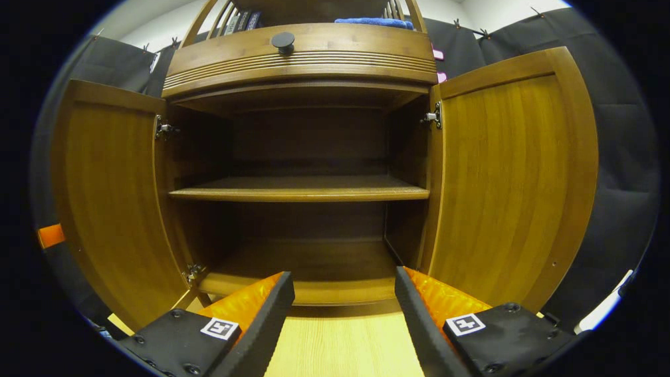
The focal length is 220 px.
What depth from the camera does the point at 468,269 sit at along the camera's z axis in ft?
0.875

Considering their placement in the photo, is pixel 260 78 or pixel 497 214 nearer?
pixel 497 214

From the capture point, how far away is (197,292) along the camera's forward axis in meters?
0.391

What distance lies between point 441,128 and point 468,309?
1.127 feet

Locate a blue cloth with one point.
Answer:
(373, 21)

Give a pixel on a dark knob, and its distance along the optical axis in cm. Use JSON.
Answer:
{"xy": [283, 40], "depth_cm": 26.4}

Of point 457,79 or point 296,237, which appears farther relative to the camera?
point 296,237

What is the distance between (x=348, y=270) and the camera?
58.5 centimetres

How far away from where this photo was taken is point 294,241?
78.5cm

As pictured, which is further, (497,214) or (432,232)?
(432,232)

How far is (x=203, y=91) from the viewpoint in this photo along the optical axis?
308 millimetres

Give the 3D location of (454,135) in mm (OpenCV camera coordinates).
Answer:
(199, -98, 302)

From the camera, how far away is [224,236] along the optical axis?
2.033 feet

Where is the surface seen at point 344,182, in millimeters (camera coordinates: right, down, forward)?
(24, -16, 516)

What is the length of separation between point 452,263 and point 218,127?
0.707 meters

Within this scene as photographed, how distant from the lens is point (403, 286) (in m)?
0.121

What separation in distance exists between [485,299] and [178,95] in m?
0.674

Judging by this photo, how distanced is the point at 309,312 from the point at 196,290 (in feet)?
1.036

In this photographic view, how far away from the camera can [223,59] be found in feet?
0.949
